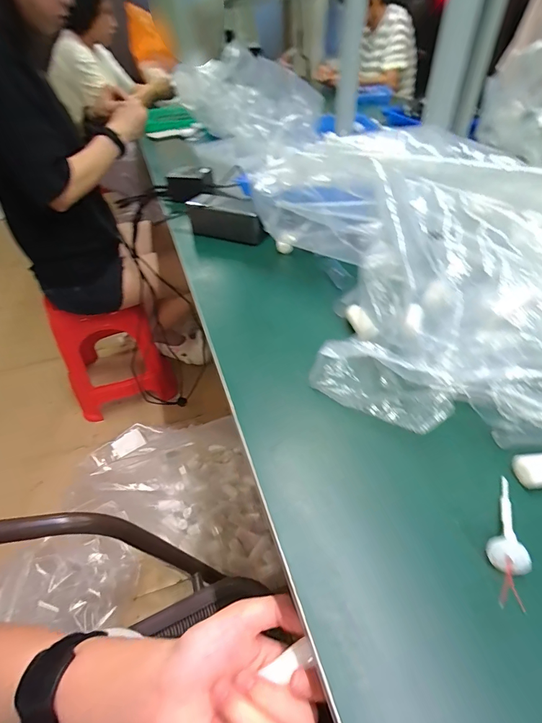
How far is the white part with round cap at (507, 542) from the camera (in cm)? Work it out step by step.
Endpoints: (502, 476), (525, 612)
Actual span ~ 8.8 cm
Span in the image = sqrt((525 - 502)**2 + (612 - 476)**2) = 138 px
Focal length ~ 360 px
Depth = focal length * actual span / span in the image = 360 * 8.8 / 138 = 23.0 cm
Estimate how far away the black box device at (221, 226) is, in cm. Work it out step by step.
Endpoints: (188, 217), (264, 231)
Actual span ~ 12.4 cm
Span in the image = sqrt((264 - 188)**2 + (231 - 217)**2) = 77 px
Depth = focal length * actual span / span in the image = 360 * 12.4 / 77 = 58.0 cm
